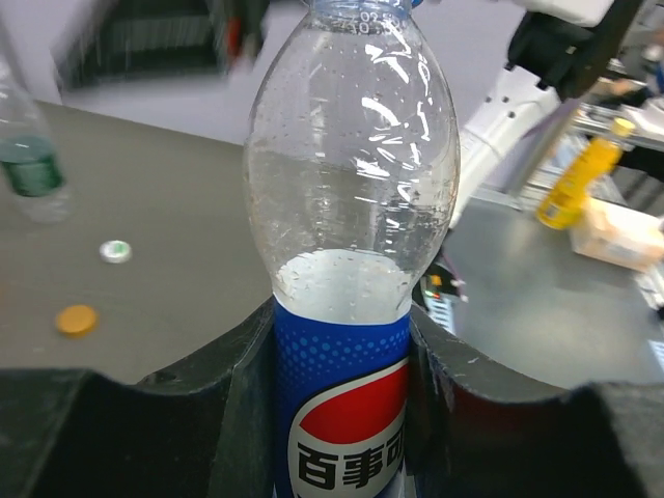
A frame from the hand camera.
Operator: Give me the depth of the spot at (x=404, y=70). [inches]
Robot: around 3.5 in
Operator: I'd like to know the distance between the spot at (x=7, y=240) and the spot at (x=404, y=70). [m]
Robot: around 0.645 m
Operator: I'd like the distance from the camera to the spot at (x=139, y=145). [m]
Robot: around 0.734 m
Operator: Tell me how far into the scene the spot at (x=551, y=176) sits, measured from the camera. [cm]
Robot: around 91.8 cm
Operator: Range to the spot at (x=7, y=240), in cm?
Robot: around 54.1 cm
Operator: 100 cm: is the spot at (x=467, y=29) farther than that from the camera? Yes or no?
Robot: no
